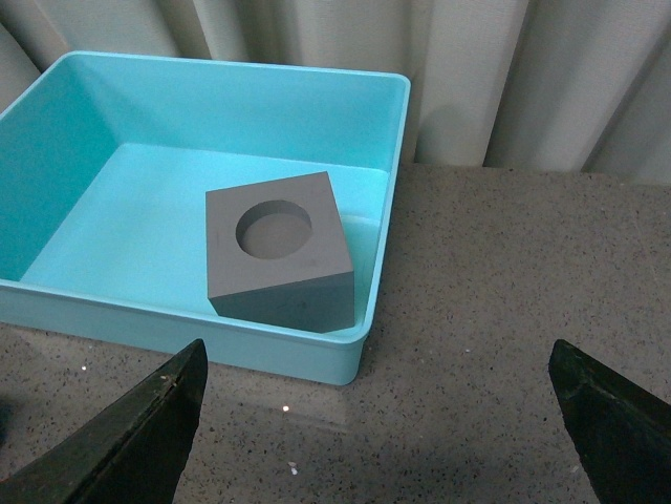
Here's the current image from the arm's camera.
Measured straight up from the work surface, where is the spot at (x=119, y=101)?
5.7 cm.
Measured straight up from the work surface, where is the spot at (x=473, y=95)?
7.6 cm.
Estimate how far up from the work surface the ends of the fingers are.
19.7 cm.
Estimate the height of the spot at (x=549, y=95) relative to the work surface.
6.2 cm.
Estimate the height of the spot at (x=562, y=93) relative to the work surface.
6.9 cm.
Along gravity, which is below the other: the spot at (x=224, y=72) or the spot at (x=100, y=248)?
The spot at (x=100, y=248).
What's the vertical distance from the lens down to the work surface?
29.3 cm.
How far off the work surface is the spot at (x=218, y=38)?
11.8 cm.
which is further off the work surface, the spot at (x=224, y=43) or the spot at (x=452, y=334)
The spot at (x=224, y=43).
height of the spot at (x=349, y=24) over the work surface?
12.6 cm.
